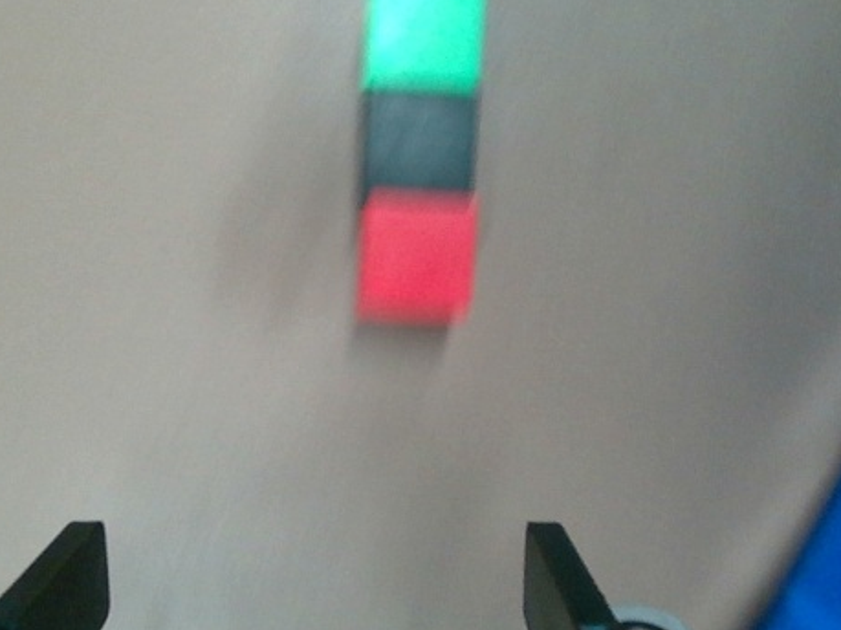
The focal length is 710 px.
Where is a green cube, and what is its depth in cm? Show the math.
Location: (424, 26)
Opposite edges: (366, 24), (482, 31)
Size in pixels = √((482 - 366)² + (31 - 24)²) = 116 px
Real size ≈ 3.7 cm
Depth = focal length · real size / size in pixels = 710 · 3.7 / 116 = 22.6 cm
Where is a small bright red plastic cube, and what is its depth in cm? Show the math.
Location: (416, 270)
Opposite edges: (359, 253), (474, 259)
Size in pixels = √((474 - 359)² + (259 - 253)²) = 115 px
Real size ≈ 3.5 cm
Depth = focal length · real size / size in pixels = 710 · 3.5 / 115 = 21.6 cm
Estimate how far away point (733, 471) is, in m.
0.266
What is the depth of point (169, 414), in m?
0.266
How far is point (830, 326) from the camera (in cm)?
26.2
